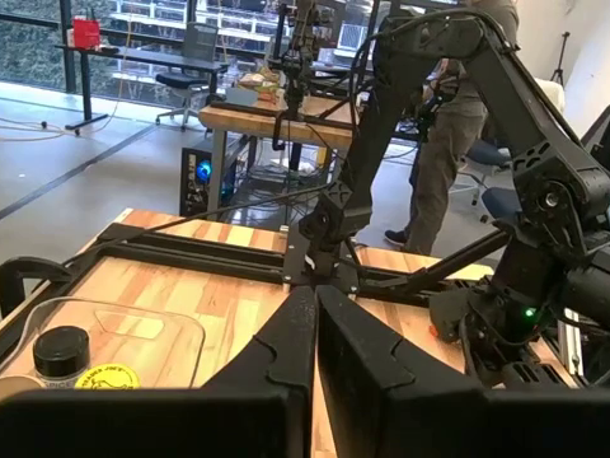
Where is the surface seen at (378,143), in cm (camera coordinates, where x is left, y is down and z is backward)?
(-9.8, -11.7, -56.9)

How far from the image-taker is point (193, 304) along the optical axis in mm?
596

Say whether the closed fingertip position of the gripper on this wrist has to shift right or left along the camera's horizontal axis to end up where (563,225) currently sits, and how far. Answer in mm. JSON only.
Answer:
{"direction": "right", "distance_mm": 229}

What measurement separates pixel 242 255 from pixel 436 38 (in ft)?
1.462

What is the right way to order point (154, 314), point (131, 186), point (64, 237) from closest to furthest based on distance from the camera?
point (154, 314)
point (64, 237)
point (131, 186)

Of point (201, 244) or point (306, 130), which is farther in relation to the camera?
point (306, 130)

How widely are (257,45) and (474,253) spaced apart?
12.812 ft

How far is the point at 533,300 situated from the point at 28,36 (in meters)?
5.404

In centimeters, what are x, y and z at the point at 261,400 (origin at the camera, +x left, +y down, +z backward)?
(0.4, 1.4, -3.4)

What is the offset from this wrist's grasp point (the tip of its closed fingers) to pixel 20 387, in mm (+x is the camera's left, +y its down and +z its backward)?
(216, 98, -182)

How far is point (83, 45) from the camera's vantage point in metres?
3.626

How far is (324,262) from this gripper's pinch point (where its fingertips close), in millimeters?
560

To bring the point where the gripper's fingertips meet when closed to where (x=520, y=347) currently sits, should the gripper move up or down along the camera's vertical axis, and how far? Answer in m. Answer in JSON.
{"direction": "down", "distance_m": 0.102}

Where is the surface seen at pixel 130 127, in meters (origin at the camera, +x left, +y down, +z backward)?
(1.917, -1.107, -4.400)

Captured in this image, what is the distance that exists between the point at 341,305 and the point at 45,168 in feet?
11.934

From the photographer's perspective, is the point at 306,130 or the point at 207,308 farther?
the point at 306,130

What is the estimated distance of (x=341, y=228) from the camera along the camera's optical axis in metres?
0.622

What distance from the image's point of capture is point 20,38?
13.879ft

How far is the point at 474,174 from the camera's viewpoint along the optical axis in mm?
3866

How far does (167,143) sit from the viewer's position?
410.5 centimetres

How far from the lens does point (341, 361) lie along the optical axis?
79 mm

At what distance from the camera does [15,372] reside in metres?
0.432

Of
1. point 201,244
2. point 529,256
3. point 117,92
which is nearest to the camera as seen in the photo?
point 529,256

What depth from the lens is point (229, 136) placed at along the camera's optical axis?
226.3cm

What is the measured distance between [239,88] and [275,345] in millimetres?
2242

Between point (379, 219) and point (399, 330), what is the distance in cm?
248.9
